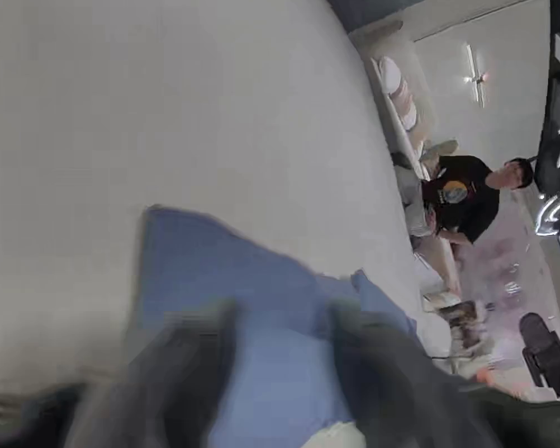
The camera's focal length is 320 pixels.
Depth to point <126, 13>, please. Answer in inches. 6.8 in
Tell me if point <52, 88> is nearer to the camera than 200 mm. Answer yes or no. yes
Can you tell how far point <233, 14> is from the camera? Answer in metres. 0.315 m
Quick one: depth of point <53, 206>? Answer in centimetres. 11.8 cm
